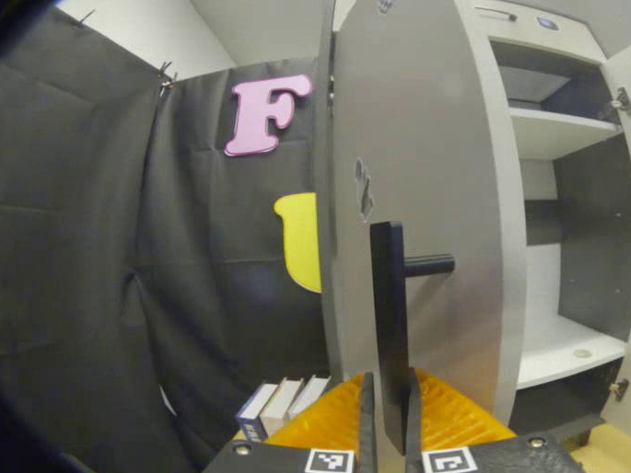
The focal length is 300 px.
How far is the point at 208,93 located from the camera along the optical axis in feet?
1.916

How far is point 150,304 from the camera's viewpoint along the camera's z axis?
58.5cm

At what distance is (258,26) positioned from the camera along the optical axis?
3.803 feet

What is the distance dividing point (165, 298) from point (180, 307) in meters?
0.042

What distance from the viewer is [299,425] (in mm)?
80

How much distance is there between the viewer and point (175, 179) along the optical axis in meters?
0.588

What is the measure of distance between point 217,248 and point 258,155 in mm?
226

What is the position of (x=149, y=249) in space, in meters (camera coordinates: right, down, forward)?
(-0.375, 0.034, 0.585)

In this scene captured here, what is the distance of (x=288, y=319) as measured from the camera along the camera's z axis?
22.09 inches

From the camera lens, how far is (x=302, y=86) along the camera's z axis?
0.567 meters

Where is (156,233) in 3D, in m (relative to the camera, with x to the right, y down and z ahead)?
(-0.356, -0.007, 0.584)

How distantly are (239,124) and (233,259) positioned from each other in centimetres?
31.8

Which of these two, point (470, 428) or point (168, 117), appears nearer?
point (470, 428)

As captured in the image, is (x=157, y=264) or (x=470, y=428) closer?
(x=470, y=428)

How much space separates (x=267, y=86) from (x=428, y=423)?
0.687 m

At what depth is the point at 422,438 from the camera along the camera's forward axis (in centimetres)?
6.7

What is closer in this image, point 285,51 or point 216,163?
point 216,163

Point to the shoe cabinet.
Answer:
(552,132)
